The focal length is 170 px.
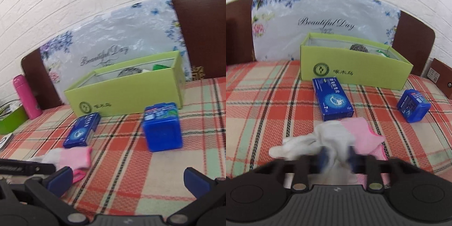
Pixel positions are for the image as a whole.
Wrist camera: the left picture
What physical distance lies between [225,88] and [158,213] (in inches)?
12.38

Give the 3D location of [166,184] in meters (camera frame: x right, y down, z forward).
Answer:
(0.067, 0.089, 0.198)

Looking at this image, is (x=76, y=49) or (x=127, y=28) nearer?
(x=127, y=28)

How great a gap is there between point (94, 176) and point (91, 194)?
0.120 feet

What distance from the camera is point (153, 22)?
1.357 ft

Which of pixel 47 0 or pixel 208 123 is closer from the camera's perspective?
pixel 208 123

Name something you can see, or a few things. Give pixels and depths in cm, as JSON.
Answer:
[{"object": "blue tub", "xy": [162, 126], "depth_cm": 23.5}, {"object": "green tray", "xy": [8, 119], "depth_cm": 63.1}]

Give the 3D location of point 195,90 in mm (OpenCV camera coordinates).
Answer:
(195, -56, 378)

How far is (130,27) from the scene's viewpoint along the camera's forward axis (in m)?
0.44

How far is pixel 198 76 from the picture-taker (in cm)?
43.7

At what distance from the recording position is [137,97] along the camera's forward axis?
360mm

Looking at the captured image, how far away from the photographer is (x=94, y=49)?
1.703 feet

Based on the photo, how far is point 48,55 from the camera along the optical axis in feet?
1.94

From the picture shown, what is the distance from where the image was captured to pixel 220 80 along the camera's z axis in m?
0.37

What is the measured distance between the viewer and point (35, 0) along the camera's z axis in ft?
1.70

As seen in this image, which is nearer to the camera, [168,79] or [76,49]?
[168,79]

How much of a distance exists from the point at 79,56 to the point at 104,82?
23.3 cm

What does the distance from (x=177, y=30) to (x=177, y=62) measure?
0.12m
